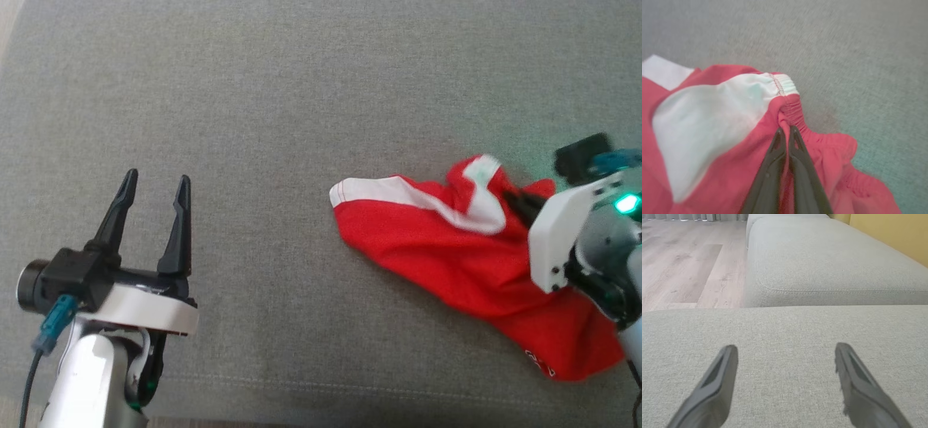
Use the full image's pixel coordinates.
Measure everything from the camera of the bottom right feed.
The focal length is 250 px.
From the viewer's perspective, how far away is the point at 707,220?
3.38 m

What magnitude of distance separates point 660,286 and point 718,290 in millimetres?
338

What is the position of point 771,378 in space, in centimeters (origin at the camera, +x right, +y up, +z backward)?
(-1.5, -6.2, -26.7)

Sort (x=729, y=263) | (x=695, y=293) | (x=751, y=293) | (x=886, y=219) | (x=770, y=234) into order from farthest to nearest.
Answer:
(x=729, y=263)
(x=695, y=293)
(x=886, y=219)
(x=770, y=234)
(x=751, y=293)

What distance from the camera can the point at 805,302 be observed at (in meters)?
0.60

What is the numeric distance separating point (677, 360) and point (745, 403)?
0.11 m

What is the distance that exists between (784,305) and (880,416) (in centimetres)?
53.4

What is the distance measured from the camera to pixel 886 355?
0.30 m

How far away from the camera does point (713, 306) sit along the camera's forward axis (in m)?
1.23

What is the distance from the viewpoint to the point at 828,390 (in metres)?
0.25

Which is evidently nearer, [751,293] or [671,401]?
[671,401]

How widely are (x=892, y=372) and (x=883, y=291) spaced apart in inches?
15.47

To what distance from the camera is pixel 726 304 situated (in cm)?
125.9

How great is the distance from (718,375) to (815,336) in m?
0.27

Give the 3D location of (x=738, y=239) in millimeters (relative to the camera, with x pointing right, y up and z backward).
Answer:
(-464, 816, -2516)

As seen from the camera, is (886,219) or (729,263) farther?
(729,263)

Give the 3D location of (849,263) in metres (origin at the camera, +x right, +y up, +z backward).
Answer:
(0.178, 0.161, -0.704)

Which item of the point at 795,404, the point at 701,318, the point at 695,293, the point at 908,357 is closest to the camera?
the point at 795,404

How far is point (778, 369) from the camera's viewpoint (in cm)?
28.1

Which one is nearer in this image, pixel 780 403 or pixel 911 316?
pixel 780 403

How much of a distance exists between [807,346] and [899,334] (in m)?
0.14

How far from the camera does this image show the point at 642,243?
2258 millimetres

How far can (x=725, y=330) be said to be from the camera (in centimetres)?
36.1
